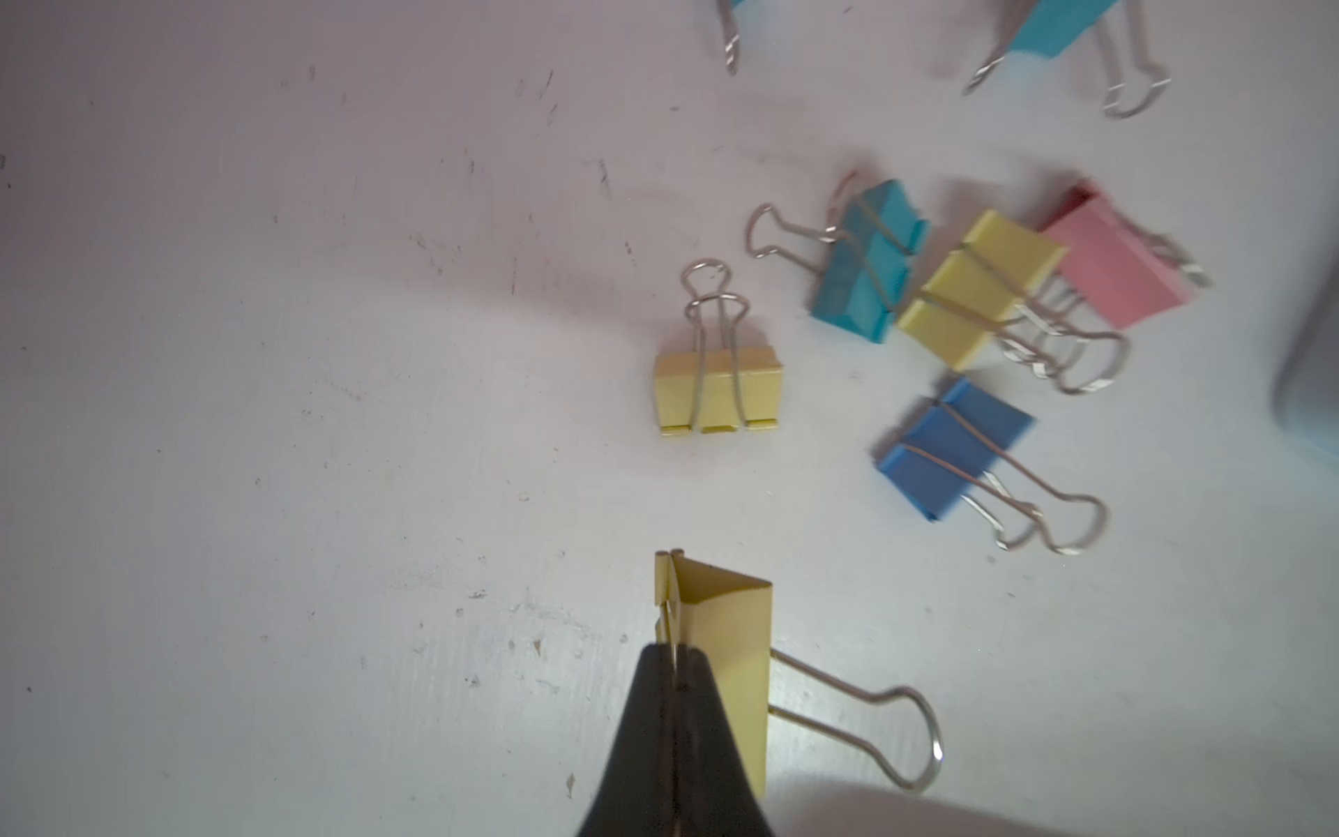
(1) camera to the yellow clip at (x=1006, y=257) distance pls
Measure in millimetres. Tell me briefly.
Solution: Approximately 174mm.
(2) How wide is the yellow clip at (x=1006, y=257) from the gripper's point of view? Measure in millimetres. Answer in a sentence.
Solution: That'd be about 32mm.
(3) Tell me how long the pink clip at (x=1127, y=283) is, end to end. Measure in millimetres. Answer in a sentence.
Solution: My estimate is 54mm.
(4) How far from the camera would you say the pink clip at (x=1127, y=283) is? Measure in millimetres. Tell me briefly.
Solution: 182mm.
